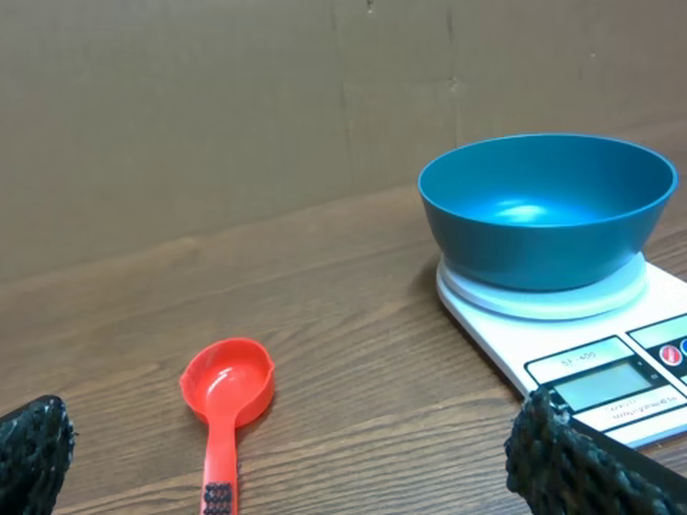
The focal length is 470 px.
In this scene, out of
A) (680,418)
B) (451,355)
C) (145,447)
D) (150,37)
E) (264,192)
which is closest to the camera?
(680,418)

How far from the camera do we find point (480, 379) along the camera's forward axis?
0.324 m

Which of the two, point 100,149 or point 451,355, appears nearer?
point 451,355

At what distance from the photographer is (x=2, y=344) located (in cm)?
43.6

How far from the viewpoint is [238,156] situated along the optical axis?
572 mm

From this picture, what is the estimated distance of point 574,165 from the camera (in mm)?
405

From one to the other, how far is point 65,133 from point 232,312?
0.302 metres

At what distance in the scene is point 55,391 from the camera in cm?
36.5

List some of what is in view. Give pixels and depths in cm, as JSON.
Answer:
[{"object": "empty blue bowl", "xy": [547, 208], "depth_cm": 42.0}, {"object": "brown cardboard wall", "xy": [126, 116], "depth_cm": 51.8}, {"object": "red scoop", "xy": [226, 401], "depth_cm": 31.8}, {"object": "white scale", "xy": [641, 356], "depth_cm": 29.9}]

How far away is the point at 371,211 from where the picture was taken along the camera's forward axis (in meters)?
0.580

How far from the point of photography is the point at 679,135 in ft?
2.122

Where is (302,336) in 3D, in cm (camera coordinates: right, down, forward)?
(-3.5, 6.6, 38.8)

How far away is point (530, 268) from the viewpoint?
311mm

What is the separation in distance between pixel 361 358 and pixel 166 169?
356mm

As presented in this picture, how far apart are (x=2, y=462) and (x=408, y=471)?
0.238 meters

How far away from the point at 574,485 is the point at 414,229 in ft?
1.470

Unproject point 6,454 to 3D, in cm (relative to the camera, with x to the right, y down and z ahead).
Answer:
(-5.5, 3.2, 7.1)

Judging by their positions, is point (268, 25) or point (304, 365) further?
point (268, 25)
